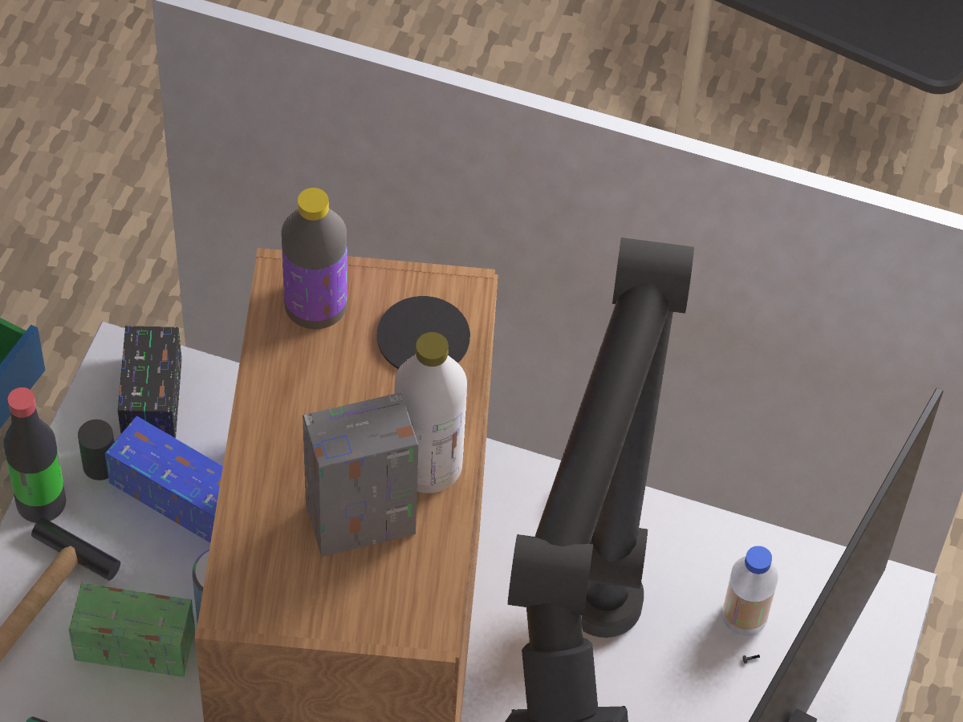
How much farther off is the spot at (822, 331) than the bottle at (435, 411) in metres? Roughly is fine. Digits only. 0.8
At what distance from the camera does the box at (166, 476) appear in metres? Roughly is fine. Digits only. 3.3
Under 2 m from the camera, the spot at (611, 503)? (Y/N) N.
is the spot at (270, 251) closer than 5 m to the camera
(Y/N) Y.
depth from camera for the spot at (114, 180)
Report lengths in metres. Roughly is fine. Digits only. 4.5
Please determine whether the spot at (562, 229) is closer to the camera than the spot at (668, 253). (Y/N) N.
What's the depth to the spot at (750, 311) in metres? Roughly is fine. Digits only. 3.4
